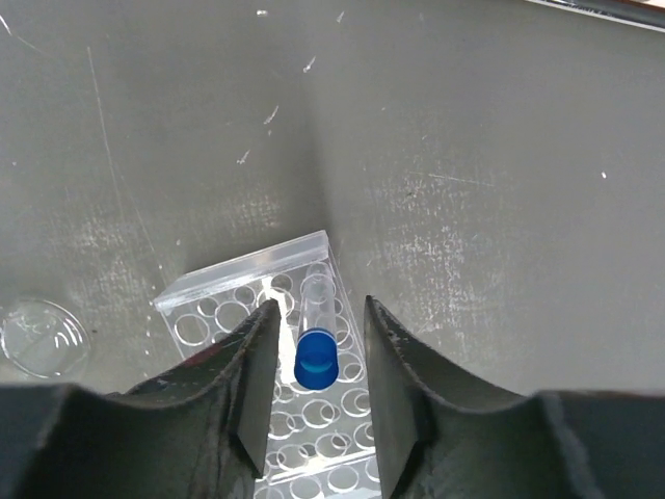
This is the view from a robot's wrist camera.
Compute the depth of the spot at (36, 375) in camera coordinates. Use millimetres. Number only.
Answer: 215
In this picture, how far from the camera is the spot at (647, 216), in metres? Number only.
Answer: 0.197
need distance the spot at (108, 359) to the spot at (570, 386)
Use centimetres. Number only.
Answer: 24.9
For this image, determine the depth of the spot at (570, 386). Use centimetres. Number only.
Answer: 22.1
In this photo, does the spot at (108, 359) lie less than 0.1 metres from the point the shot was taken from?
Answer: nope
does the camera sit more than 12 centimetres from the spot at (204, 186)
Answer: yep
